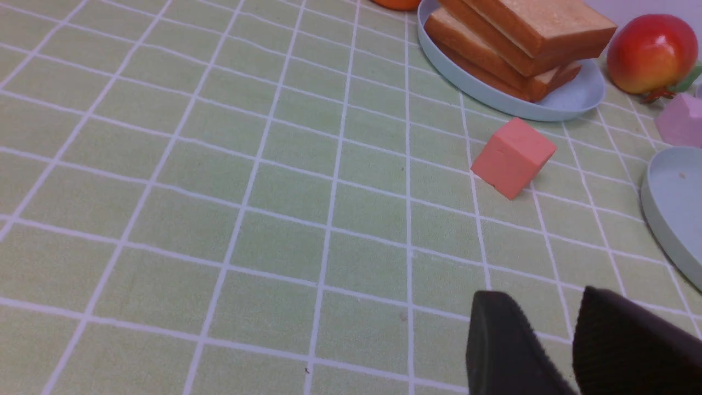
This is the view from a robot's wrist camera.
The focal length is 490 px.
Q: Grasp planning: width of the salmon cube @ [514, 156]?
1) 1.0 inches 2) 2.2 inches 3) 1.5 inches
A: 3
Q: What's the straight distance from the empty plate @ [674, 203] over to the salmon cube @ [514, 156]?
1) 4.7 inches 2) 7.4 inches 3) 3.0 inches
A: 2
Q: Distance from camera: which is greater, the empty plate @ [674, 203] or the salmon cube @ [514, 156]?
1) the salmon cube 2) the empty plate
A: 2
